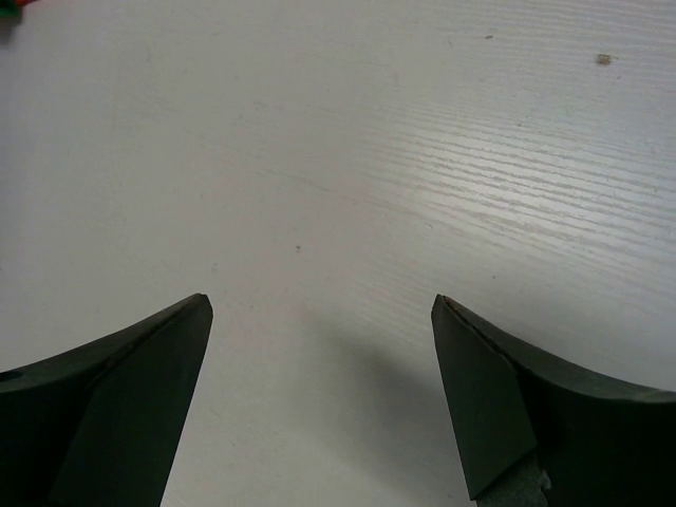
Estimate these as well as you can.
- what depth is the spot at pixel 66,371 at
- About 0.078 m
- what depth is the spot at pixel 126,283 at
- About 0.331 m
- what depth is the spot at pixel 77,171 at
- About 0.360 m
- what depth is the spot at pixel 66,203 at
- About 0.367 m
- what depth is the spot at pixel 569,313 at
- About 0.196 m
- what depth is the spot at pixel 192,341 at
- About 0.132 m
